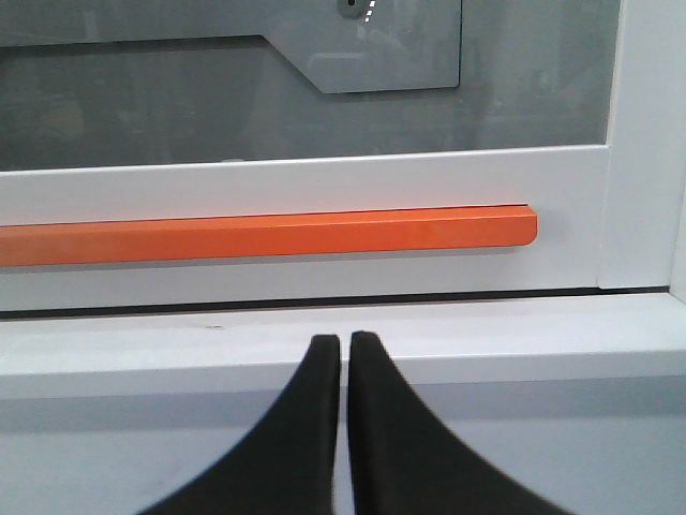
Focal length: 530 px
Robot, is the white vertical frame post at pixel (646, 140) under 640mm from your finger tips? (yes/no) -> yes
